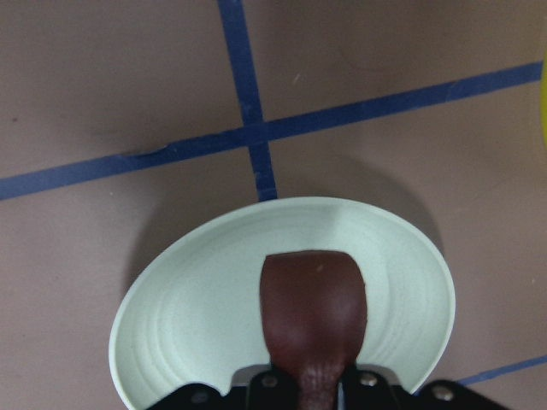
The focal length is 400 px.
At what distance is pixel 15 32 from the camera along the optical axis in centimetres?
17.5

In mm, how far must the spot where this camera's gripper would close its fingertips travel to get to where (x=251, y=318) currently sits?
108

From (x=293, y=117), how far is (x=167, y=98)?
0.215 feet

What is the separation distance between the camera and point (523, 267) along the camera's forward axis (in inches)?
11.25

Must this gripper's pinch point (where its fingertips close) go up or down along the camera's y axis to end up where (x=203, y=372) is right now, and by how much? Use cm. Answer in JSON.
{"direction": "down", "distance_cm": 5.7}

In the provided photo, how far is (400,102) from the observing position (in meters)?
0.216

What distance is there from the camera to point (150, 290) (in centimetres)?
22.1

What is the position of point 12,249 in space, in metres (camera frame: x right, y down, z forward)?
(-0.148, 0.026, 0.220)

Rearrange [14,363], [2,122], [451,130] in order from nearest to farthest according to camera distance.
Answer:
[2,122] → [451,130] → [14,363]

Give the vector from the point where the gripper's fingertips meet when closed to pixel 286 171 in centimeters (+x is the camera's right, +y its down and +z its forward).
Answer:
(-0.6, -7.7, 6.3)

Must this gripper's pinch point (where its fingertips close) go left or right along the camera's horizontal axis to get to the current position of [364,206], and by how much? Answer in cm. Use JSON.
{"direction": "right", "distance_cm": 3.5}

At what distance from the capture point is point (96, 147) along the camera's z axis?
202 mm

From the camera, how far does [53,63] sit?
0.599 ft

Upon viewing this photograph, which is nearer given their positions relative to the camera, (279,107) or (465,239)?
(279,107)

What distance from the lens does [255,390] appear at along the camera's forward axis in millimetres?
109

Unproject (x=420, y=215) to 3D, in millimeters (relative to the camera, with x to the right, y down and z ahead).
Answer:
(91, 7, 252)

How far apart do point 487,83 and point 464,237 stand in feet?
0.332

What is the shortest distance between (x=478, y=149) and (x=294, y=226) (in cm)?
12.0

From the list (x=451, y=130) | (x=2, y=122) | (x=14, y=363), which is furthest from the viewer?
(x=14, y=363)

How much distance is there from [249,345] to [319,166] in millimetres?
135

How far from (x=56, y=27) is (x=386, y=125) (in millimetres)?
170

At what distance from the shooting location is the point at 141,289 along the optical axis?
0.710ft

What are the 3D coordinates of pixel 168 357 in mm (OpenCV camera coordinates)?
(-69, 98, 252)

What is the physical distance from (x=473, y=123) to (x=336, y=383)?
176 mm

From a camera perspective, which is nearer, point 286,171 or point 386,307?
point 286,171

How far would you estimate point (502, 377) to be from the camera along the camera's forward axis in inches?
13.35

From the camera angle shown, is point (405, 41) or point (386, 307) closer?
point (405, 41)
